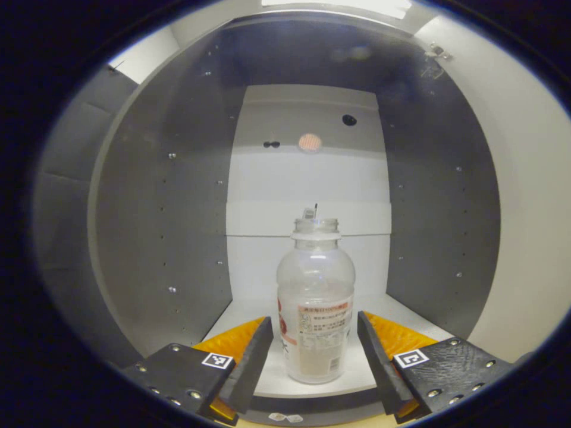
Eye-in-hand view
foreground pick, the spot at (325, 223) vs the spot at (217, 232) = The spot at (325, 223)
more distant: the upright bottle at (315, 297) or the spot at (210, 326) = The spot at (210, 326)
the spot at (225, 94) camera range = 0.297 m
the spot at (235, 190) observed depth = 0.402 m
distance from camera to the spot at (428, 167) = 0.243 m
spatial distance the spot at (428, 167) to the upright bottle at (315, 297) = 0.293 m
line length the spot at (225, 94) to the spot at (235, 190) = 0.238 m
